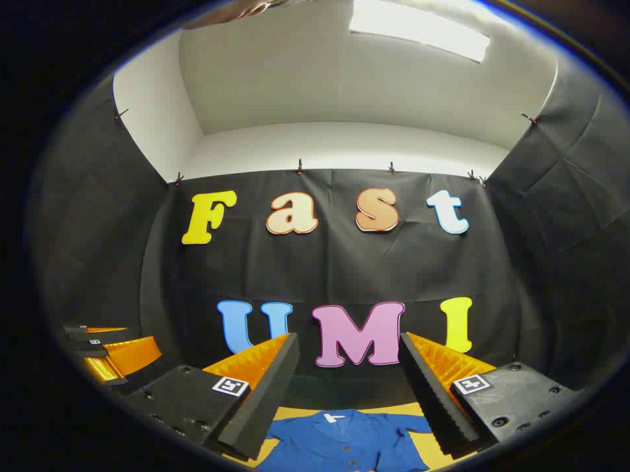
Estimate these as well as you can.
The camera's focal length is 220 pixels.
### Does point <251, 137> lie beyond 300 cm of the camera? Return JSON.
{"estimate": false}

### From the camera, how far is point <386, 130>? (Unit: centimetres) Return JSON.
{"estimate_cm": 232.6}

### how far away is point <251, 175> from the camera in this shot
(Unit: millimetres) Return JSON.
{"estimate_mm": 1070}

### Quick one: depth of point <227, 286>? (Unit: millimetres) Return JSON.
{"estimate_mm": 820}

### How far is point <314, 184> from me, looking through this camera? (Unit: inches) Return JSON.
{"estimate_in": 41.9}

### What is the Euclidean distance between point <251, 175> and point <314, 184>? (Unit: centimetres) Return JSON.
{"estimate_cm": 34.9}

